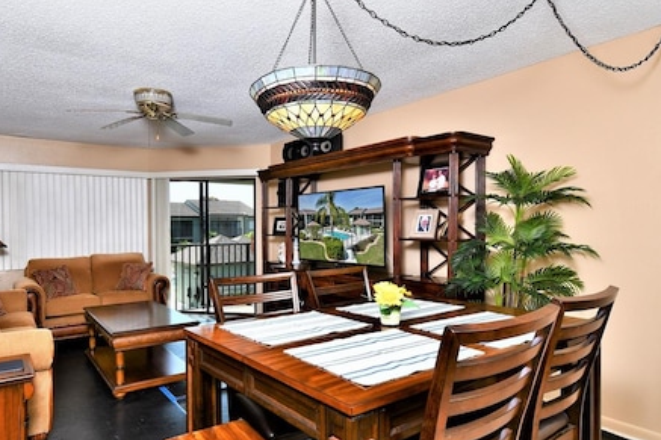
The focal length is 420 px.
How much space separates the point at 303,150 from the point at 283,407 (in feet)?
13.4

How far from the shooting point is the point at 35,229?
5.00 meters

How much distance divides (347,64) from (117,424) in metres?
2.94

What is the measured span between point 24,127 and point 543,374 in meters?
5.39

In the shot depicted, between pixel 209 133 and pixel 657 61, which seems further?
pixel 209 133

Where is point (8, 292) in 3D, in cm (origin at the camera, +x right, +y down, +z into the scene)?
(-328, 74, 387)

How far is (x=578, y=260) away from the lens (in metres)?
3.23

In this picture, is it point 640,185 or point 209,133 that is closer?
point 640,185

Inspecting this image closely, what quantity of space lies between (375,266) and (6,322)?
136 inches

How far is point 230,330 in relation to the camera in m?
1.82

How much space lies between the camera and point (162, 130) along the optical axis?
15.9 ft

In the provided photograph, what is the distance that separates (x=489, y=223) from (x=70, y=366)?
3.87m

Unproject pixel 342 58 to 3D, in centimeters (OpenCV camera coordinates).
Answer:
(6, -112, 298)

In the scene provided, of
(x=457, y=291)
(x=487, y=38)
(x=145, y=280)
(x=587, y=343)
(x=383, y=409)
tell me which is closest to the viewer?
(x=383, y=409)

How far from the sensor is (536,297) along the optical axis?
2.89m

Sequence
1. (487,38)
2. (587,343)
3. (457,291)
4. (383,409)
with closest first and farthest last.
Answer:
(383,409)
(587,343)
(487,38)
(457,291)

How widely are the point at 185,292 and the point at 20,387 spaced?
4.40 m

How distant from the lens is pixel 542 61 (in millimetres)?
3347

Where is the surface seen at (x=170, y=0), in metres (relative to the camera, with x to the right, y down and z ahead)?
(-0.83, -1.12, 2.09)

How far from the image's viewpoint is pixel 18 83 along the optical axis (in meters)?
3.11

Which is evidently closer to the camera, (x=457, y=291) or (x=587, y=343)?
(x=587, y=343)

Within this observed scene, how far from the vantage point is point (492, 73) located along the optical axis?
139 inches

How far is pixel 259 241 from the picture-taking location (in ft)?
19.6
